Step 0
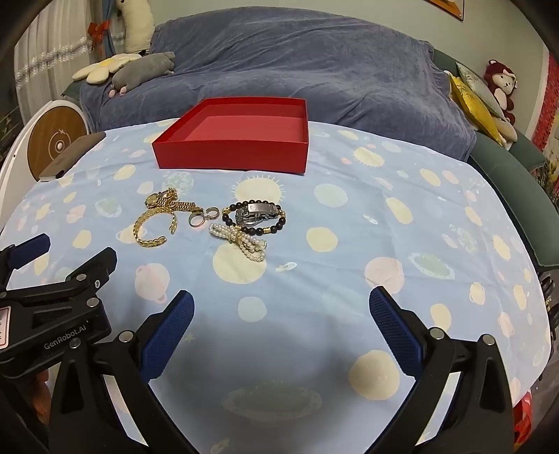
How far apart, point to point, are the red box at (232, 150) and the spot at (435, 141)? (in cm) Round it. From the red box at (232, 150) to the spot at (435, 141) it is 99 cm.
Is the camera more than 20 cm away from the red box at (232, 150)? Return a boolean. true
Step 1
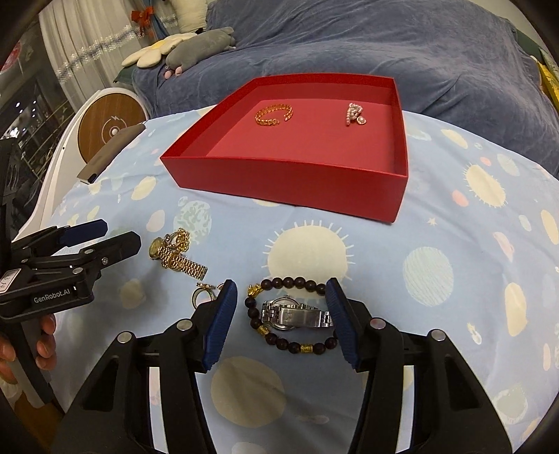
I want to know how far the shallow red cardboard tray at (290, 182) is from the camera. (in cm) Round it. The shallow red cardboard tray at (290, 182) lies at roughly 16 cm from the camera.
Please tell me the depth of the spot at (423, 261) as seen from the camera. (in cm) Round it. Seen from the camera, the spot at (423, 261) lies at a depth of 14 cm.
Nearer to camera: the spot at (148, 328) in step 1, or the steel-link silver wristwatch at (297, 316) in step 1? Looking at the spot at (148, 328) in step 1 and the steel-link silver wristwatch at (297, 316) in step 1, the camera sits closer to the steel-link silver wristwatch at (297, 316) in step 1.
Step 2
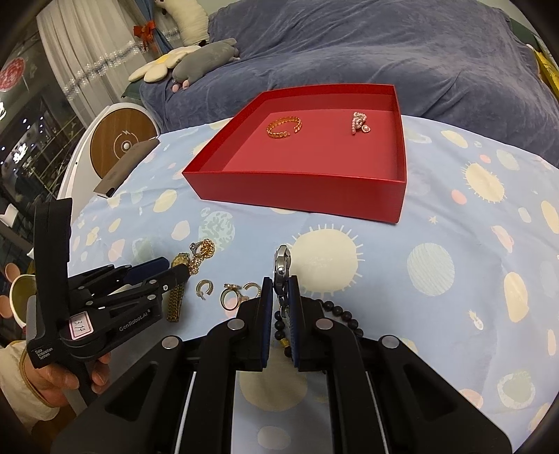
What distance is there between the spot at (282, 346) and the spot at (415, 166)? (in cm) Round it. In the real scene, the spot at (282, 346) and the spot at (415, 166) are separated by 23 cm, point to point.
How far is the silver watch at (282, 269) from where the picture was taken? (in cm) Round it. Seen from the camera, the silver watch at (282, 269) lies at a depth of 13 cm.
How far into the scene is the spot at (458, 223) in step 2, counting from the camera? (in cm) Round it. The camera is separated from the spot at (458, 223) in step 2 by 15 cm.
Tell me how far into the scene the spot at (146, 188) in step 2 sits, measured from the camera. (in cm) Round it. The distance between the lens and the spot at (146, 188) in step 2 is 35 cm.
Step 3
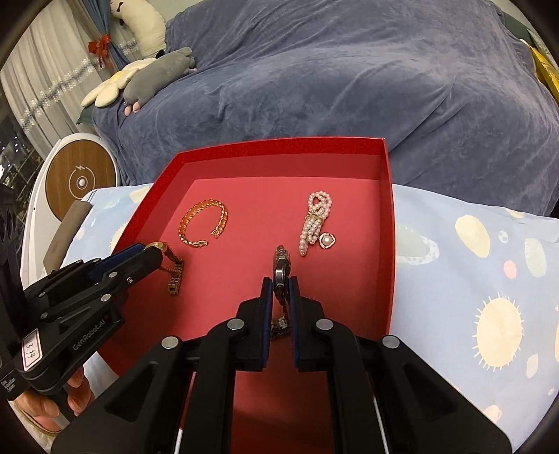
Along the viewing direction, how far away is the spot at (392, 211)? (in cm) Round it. The distance between the lens and the spot at (392, 211) is 12 cm.
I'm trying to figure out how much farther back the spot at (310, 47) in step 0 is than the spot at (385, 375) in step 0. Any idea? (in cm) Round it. Relative to the camera, the spot at (310, 47) in step 0 is deeper than the spot at (385, 375) in step 0 by 76 cm.
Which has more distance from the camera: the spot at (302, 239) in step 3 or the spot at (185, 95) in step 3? Of the spot at (185, 95) in step 3 and the spot at (302, 239) in step 3, the more distant from the viewpoint is the spot at (185, 95) in step 3.
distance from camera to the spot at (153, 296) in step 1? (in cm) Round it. From the lens, the spot at (153, 296) in step 1 is about 16 cm away.
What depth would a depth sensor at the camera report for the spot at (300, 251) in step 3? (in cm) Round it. The distance between the lens and the spot at (300, 251) in step 3 is 17 cm.
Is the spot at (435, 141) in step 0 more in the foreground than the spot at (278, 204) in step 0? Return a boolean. false
